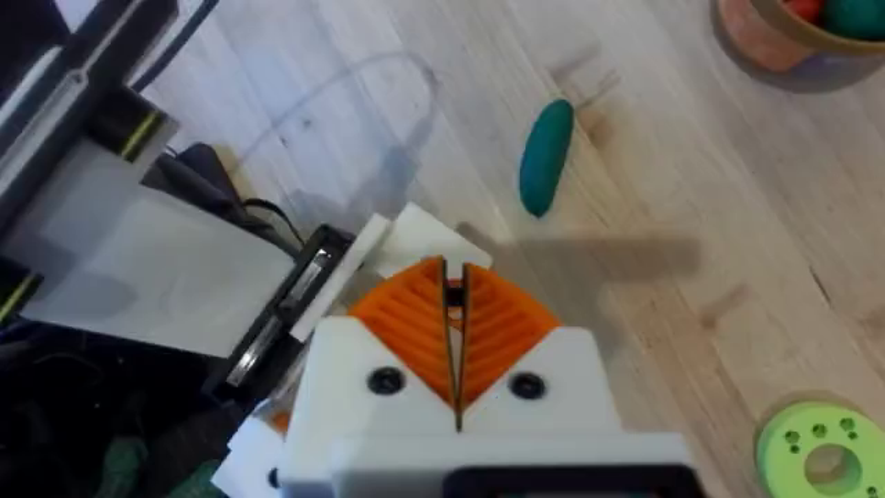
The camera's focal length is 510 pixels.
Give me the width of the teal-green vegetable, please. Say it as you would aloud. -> Three centimetres.
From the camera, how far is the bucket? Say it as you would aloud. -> Thirty-one centimetres.
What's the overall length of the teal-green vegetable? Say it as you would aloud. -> Nine centimetres.
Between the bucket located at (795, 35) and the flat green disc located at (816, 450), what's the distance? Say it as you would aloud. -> Thirty centimetres.
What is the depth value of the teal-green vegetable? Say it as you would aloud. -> Thirty-eight centimetres.
